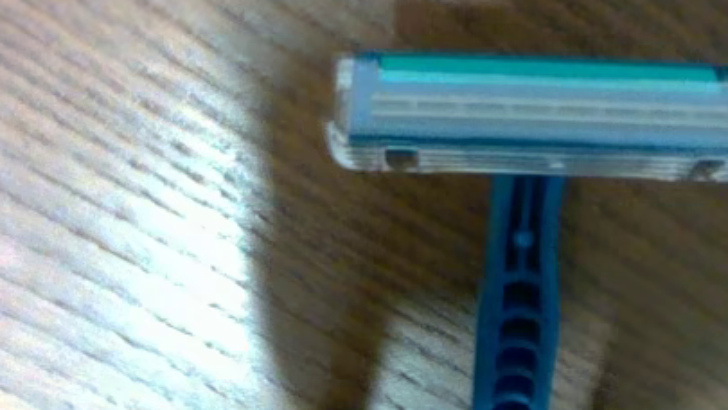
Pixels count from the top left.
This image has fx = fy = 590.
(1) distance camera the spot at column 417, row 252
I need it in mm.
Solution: 81
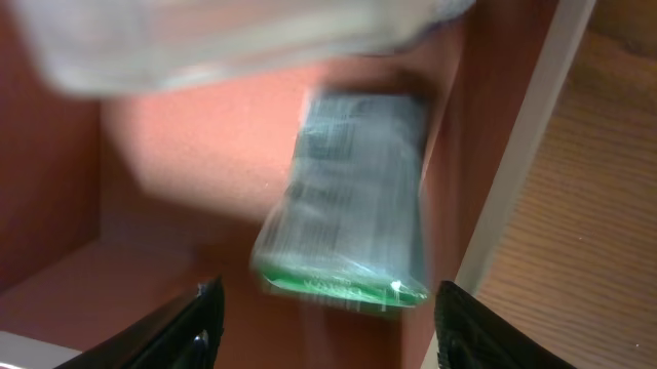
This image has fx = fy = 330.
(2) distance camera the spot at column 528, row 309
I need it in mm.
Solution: 194
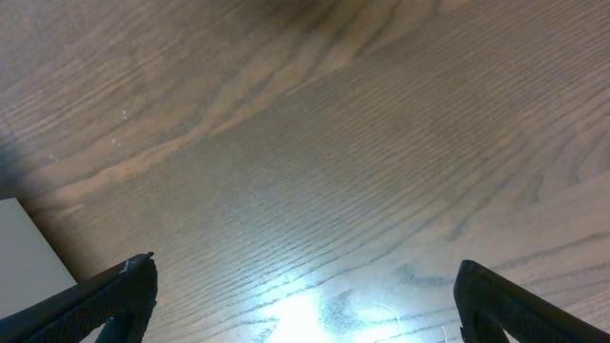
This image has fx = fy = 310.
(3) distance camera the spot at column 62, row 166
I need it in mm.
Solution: 288
